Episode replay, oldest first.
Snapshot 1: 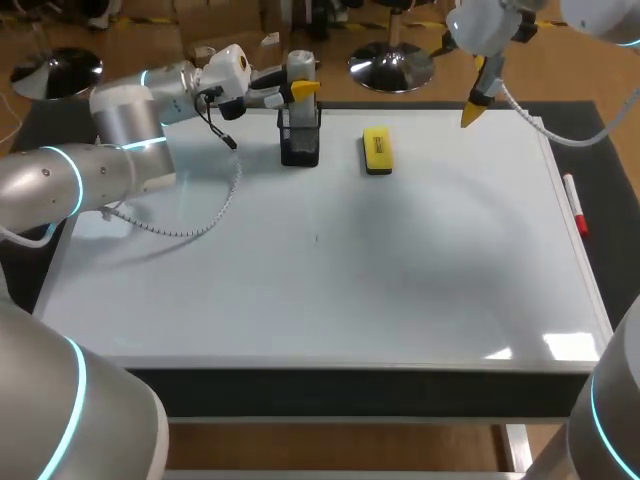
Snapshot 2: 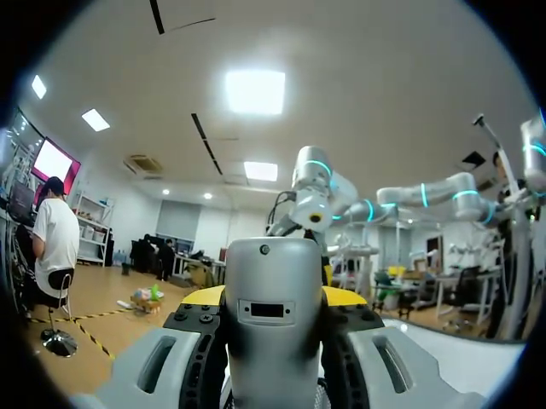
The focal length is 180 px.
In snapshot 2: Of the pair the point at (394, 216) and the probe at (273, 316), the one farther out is the point at (394, 216).
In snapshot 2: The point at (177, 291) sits 312 centimetres from the camera.
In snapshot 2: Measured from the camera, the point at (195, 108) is 187 centimetres away.
